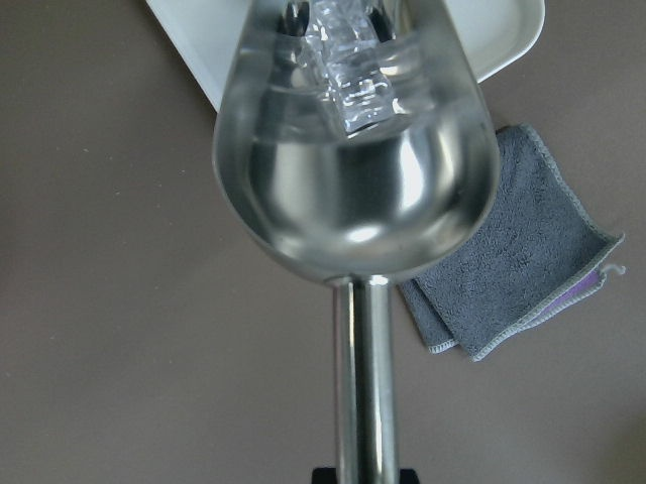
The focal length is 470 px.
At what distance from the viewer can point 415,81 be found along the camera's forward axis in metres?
0.12

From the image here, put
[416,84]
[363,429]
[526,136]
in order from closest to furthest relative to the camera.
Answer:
[363,429]
[416,84]
[526,136]

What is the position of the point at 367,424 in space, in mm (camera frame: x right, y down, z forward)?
(9, 39, 99)

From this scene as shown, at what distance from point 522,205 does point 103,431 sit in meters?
0.33

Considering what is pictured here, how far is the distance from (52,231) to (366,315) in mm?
288

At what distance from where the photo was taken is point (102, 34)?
0.31 meters

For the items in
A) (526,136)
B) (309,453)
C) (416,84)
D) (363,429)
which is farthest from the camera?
(309,453)

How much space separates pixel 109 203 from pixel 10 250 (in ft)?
0.25

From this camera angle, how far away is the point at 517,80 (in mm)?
318

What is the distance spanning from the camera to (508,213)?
31.6 cm

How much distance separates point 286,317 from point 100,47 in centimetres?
22.0

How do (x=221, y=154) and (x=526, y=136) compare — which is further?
(x=526, y=136)

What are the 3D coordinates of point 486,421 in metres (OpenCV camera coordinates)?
(0.116, 0.131, 0.335)

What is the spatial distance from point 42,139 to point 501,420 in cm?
37.4

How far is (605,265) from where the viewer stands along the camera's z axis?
325mm

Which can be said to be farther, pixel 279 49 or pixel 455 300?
pixel 455 300

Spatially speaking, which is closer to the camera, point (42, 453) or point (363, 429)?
point (363, 429)

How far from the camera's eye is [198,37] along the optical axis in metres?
0.31

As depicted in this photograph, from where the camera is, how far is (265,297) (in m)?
0.33

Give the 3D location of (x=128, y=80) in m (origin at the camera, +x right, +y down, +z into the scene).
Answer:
(-0.131, -0.107, 0.312)

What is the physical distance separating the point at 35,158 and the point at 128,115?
2.74 inches

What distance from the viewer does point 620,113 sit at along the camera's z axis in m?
0.32

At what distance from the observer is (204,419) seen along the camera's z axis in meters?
0.33
